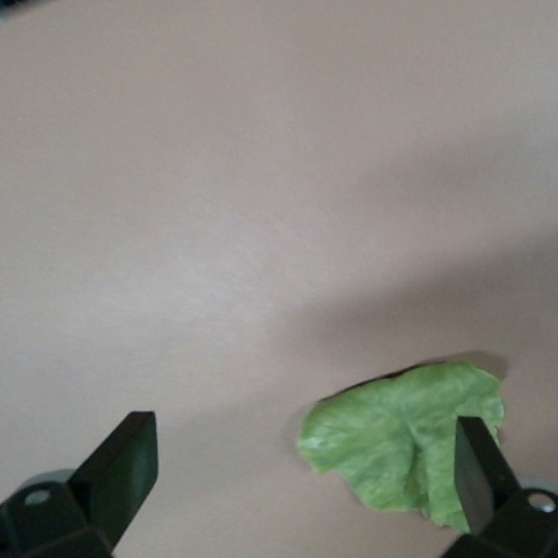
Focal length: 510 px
Prompt: How far is the fingertip position from the lettuce at (408, 447) in millimeters? Leave out the unit.
Response: 132

